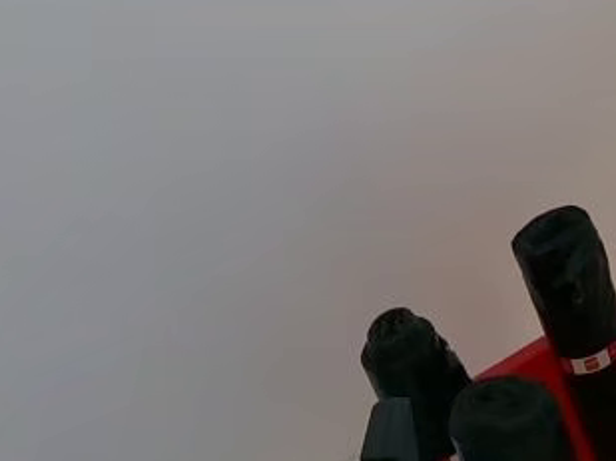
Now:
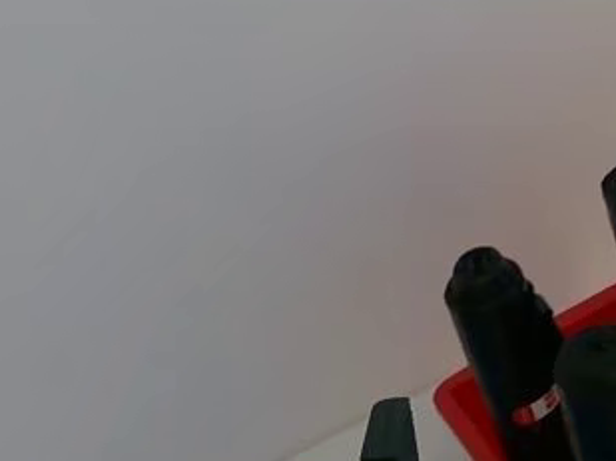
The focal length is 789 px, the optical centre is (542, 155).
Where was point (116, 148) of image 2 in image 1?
[48, 231]
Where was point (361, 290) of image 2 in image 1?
[298, 356]
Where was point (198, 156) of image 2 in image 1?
[129, 235]
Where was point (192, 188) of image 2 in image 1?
[124, 266]
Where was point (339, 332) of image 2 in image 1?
[278, 399]
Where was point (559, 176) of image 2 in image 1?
[489, 235]
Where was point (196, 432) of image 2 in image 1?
out of view
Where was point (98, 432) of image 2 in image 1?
out of view
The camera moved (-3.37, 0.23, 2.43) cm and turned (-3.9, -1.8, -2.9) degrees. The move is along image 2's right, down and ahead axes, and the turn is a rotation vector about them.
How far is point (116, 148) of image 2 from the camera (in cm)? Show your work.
Match in image 1: (48, 231)
Lens distortion: too large to triangulate
Estimated depth ≈ 41.4 cm
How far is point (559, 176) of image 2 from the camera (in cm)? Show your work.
Match in image 1: (489, 235)
Lens distortion: small
With the camera's turn undone = (489, 235) rotated by (3.9, 1.8, 2.9) degrees = (511, 179)
Shift in x = 511 − 559 = -48 px
Pixels from centre = 511 − 542 = -31 px
Depth = (focal length × move right − pixels from centre × move ahead) ÷ shift = (789 × (-3.37) − (-31) × 2.43) ÷ (-48) = (-2658.93 − (-75.33)) ÷ (-48) = -2583.6 ÷ (-48) = 53.8 cm
